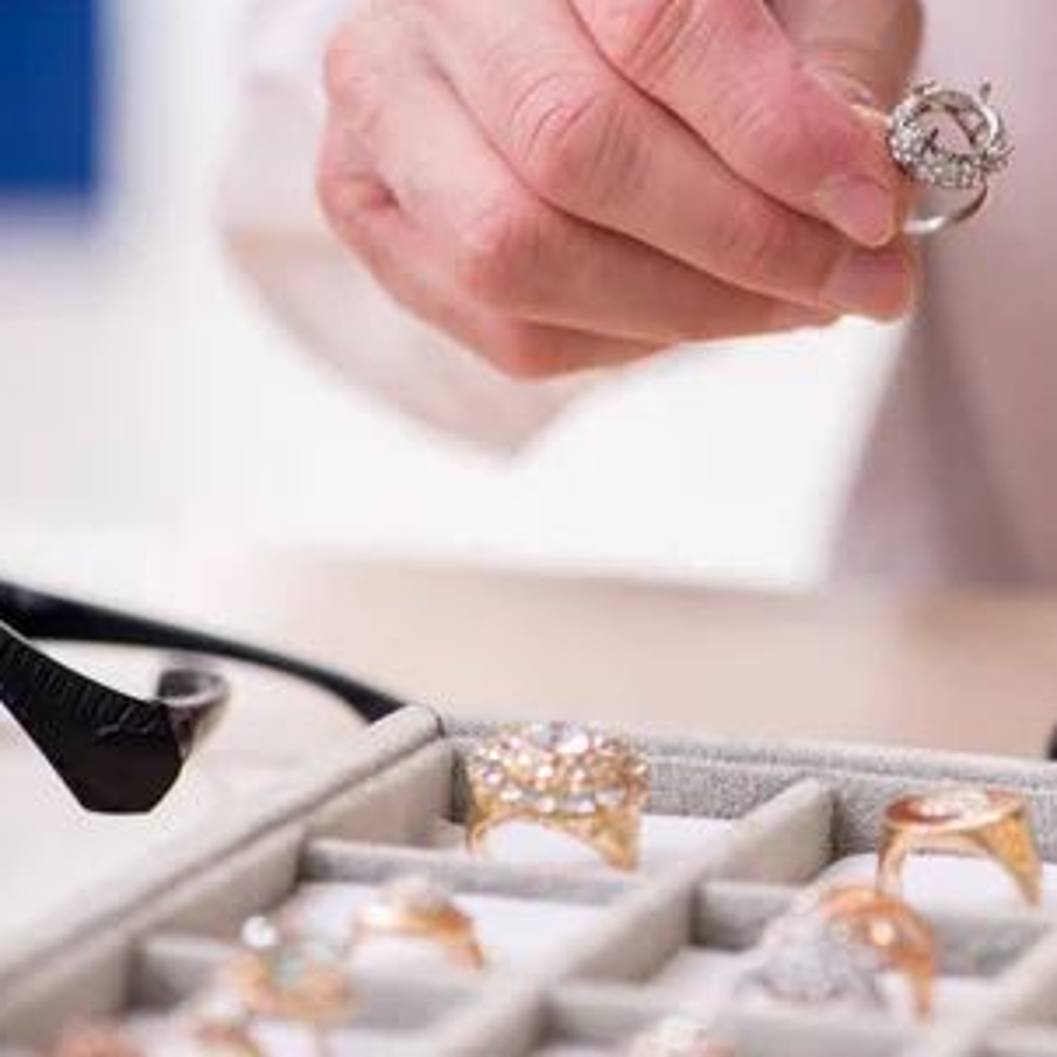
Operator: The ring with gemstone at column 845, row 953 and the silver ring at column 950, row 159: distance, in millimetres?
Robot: Around 188 mm.
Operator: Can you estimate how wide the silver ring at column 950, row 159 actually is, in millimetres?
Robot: Looks like 22 mm.
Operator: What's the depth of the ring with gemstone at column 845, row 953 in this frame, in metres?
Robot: I'd say 0.501 m.
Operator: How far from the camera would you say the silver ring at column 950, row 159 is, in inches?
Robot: 25.9 in or so.
